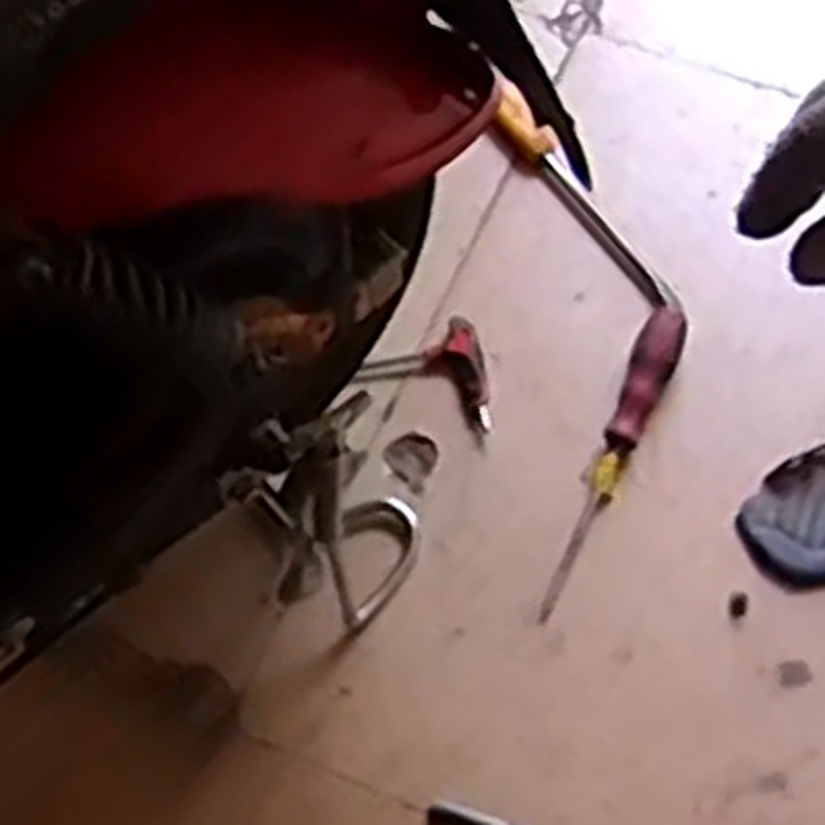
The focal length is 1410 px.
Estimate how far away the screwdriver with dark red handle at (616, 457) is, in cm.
91.1
